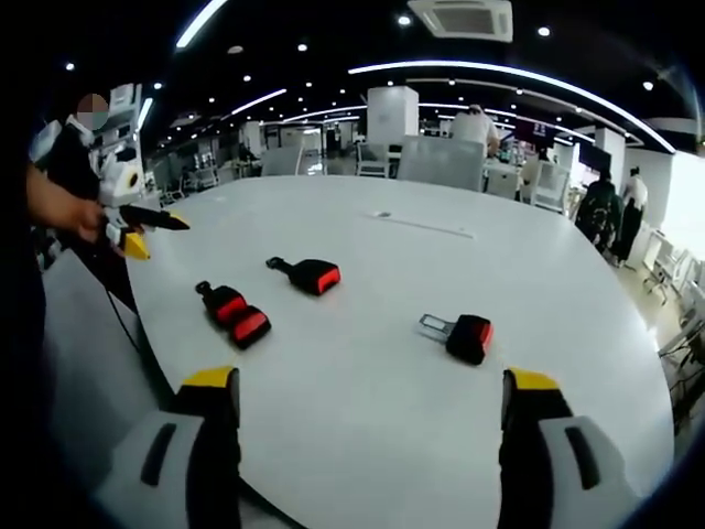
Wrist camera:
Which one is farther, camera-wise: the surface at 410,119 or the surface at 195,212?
surface at 410,119
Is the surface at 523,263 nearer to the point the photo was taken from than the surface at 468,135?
Yes.
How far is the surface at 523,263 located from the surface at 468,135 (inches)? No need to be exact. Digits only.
87
